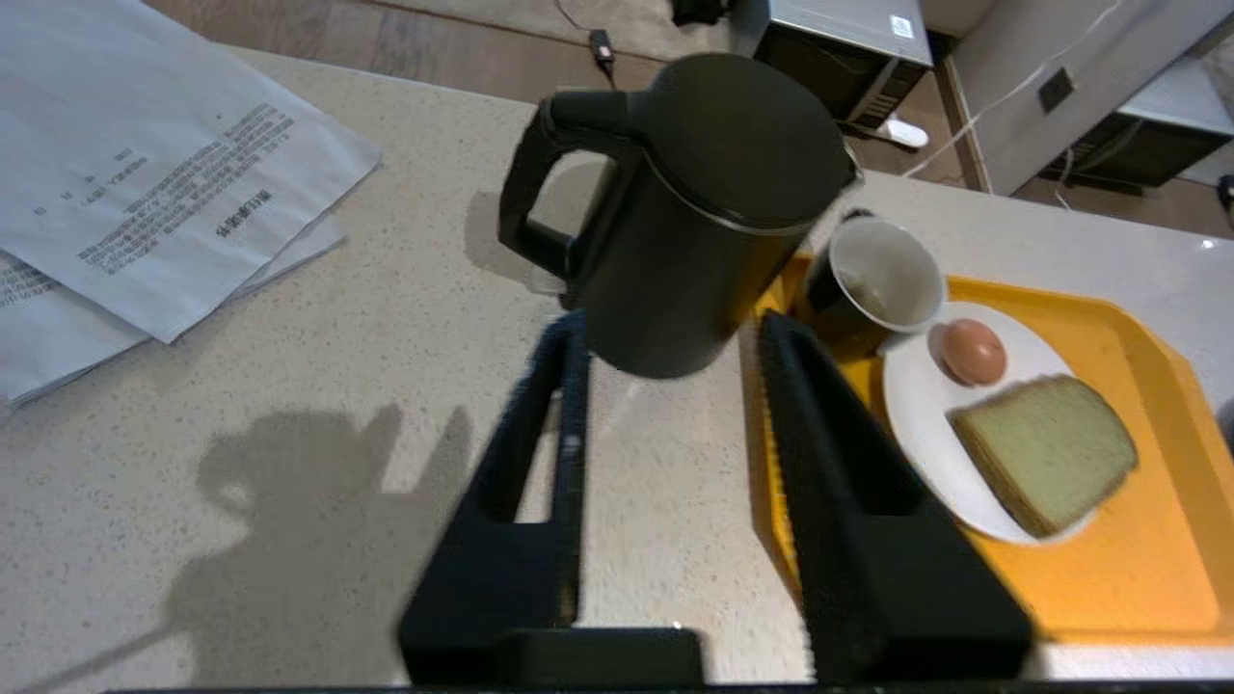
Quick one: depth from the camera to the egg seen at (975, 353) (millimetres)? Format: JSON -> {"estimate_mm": 491}
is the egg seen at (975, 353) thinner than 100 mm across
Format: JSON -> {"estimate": true}
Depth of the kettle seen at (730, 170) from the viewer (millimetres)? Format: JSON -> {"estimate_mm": 311}
